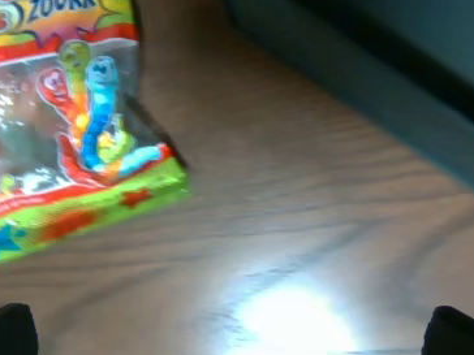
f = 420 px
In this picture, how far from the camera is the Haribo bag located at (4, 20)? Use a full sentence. From the lens, the Haribo bag is about 20.5 cm away.
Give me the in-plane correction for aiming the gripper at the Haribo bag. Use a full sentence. In the wrist camera view, aligning the jaws with the Haribo bag takes a move of 10.7 cm to the left and 5.2 cm up.
